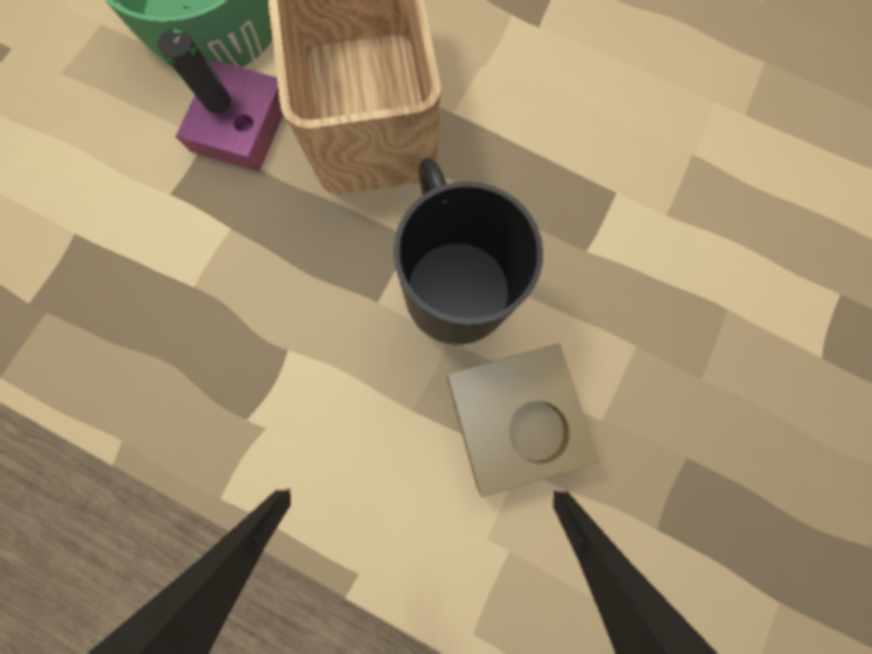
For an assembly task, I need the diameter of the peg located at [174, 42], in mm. 21mm
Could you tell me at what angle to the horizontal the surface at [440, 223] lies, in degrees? 90 deg
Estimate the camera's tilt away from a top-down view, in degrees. 10 deg
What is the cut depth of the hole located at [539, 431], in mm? 12mm
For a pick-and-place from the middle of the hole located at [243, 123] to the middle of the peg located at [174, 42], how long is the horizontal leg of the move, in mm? 28mm
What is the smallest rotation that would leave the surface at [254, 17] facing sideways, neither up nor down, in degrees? 4 deg
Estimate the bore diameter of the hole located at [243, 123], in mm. 15mm
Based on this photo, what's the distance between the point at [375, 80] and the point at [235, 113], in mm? 111mm
